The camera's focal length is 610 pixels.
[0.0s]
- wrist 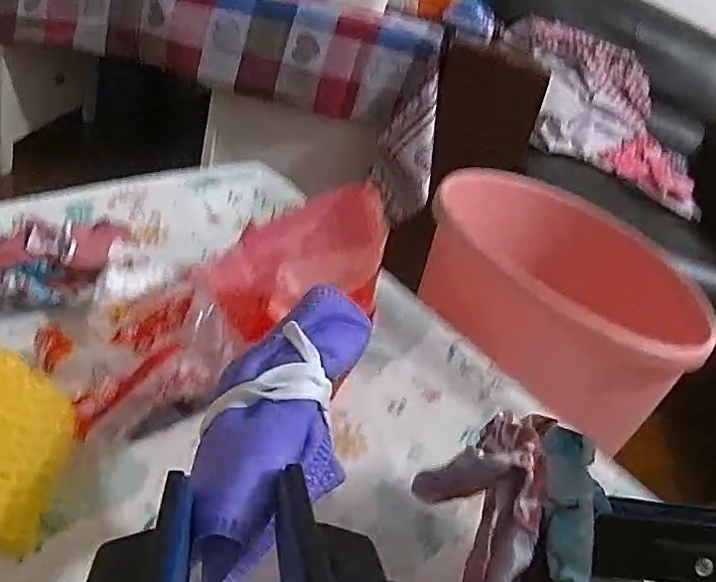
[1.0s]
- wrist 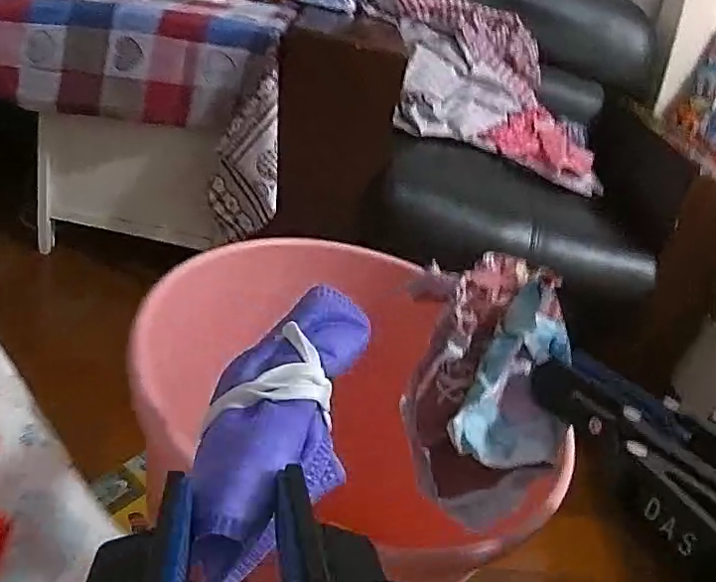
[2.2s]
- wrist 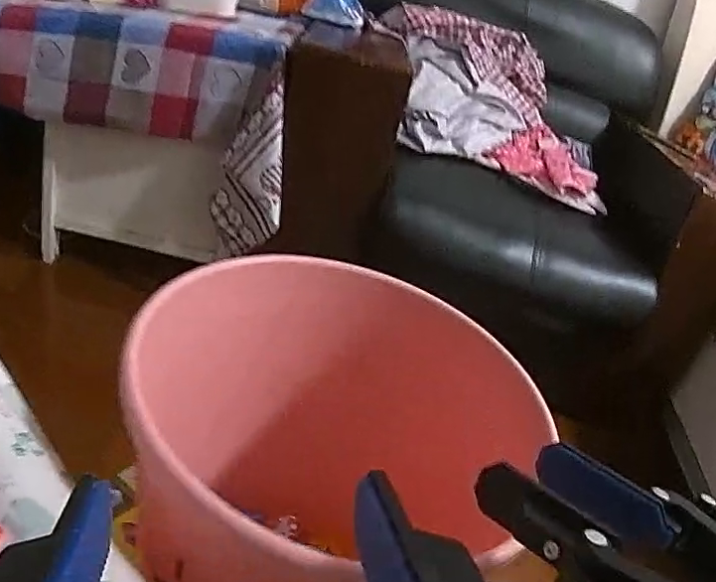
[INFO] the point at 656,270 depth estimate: 41.0 inches
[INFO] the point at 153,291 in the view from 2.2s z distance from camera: 45.4 inches
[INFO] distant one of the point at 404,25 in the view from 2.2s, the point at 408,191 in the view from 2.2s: the point at 404,25 in the view from 2.2s
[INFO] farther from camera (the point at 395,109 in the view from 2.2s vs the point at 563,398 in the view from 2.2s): the point at 563,398 in the view from 2.2s
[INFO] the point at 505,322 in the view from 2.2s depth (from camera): 41.4 inches
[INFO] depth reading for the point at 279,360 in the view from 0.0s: 6.5 inches
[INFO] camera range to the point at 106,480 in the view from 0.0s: 7.9 inches
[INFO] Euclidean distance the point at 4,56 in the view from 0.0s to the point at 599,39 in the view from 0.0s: 55.4 inches
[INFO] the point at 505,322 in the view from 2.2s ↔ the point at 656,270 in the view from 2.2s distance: 12.3 inches
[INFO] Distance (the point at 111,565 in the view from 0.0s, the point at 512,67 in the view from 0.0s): 40.9 inches
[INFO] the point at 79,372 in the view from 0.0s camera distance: 8.0 inches
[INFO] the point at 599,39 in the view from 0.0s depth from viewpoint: 53.5 inches
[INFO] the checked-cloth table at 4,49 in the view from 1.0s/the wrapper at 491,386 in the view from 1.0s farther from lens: the checked-cloth table
